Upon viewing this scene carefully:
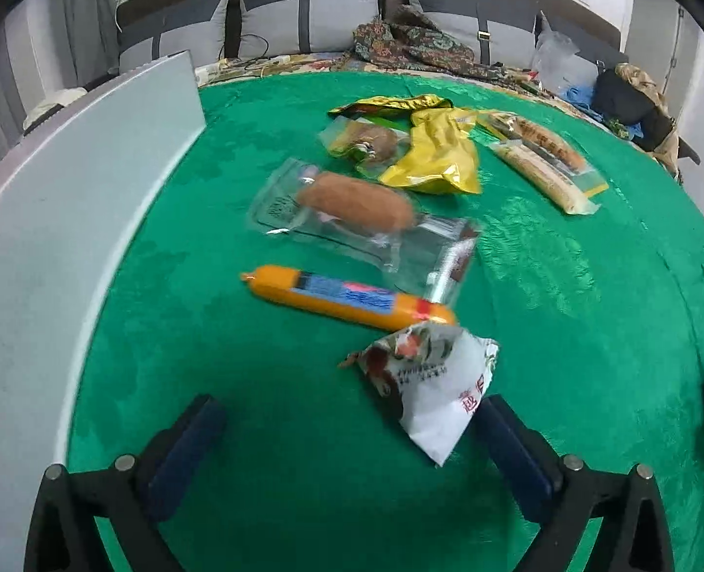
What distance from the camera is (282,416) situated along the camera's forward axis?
0.347 feet

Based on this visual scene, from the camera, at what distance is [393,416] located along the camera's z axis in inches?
4.17

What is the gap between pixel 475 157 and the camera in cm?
19.0

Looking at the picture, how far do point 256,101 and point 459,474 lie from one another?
415mm

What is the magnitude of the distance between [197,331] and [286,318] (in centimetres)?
4.4

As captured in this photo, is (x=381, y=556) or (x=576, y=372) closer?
(x=381, y=556)

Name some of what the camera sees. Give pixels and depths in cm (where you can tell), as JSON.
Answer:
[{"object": "white snack packet", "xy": [434, 390], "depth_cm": 9.5}, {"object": "clear-wrapped bun", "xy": [358, 209]}, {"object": "white board", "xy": [49, 229]}, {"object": "orange sausage stick", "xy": [348, 305], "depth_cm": 12.2}]

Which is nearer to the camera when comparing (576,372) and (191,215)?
(576,372)

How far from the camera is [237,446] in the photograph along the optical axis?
9.8 centimetres

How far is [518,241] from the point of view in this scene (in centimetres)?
16.6

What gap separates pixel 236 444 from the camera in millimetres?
98

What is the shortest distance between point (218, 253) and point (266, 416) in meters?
0.10

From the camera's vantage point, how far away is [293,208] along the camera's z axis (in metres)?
0.15

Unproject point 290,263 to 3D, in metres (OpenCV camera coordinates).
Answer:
(-0.031, -0.011, 0.151)

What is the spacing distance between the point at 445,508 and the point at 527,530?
0.130 feet

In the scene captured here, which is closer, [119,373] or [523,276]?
[119,373]

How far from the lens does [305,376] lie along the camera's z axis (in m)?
0.12

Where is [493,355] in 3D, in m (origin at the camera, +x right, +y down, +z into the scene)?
(0.057, 0.027, 0.110)
